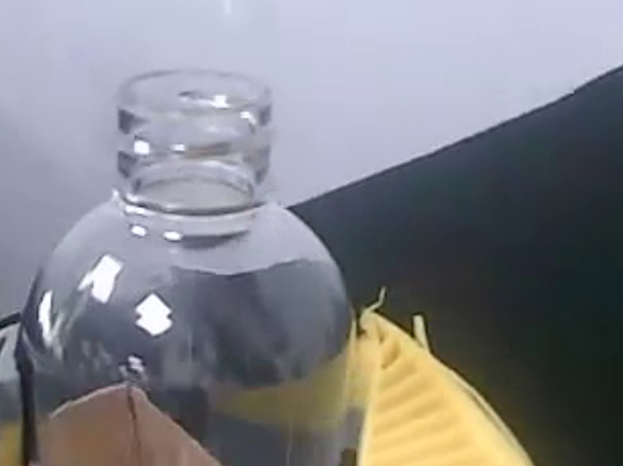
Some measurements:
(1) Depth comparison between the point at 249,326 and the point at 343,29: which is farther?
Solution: I think the point at 343,29.
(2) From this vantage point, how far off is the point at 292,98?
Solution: Roughly 107.2 cm from the viewpoint.
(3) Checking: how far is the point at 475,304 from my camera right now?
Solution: It's about 49.4 cm away.
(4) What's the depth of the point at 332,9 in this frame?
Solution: Maybe 97.1 cm.
